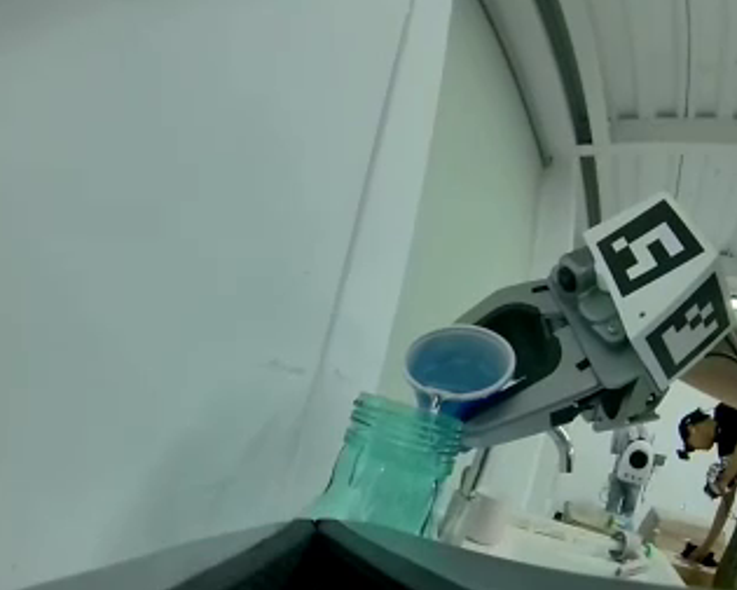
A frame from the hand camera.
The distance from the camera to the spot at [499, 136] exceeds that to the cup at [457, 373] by 1071 mm.
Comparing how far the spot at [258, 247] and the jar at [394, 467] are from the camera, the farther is the spot at [258, 247].
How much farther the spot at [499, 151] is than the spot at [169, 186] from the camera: 1121 mm.
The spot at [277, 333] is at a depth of 257 mm.
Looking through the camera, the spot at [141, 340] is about 174 mm away.
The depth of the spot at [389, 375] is 675 mm.
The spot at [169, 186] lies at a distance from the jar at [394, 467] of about 203 mm.
